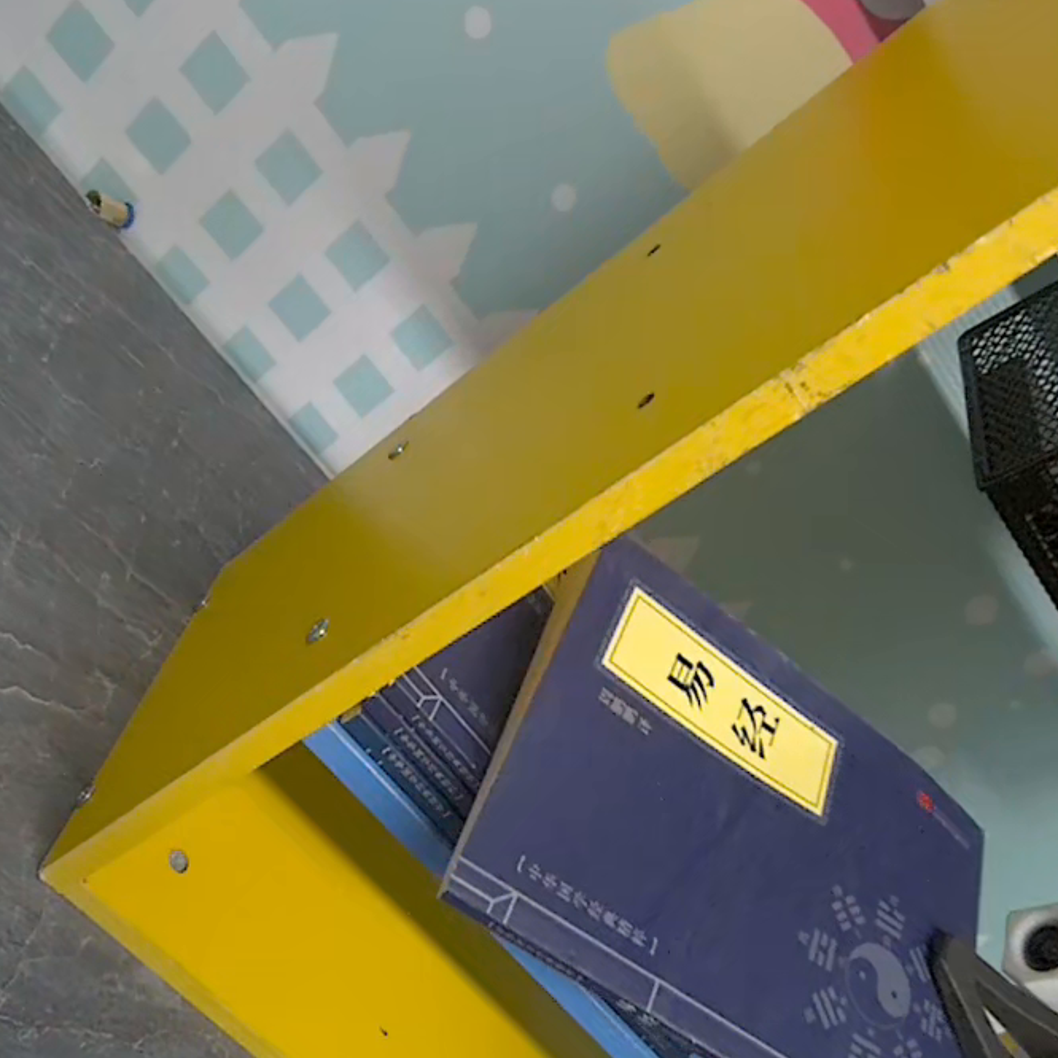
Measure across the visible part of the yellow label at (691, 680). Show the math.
Physical size ≈ 9.3 cm
Opposite edges: (618, 624), (828, 786)
Apparent size = √((828 - 618)² + (786 - 624)²) = 265 px
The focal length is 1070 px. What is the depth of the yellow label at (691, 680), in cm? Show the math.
Distance = focal length × physical size / apparent size = 1070 × 9.3 / 265 = 37.6 cm
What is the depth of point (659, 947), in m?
0.308
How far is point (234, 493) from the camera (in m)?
0.594
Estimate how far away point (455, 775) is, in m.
0.340
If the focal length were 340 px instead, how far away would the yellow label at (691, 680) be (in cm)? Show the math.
Distance = focal length × physical size / apparent size = 340 × 9.3 / 265 = 11.9 cm
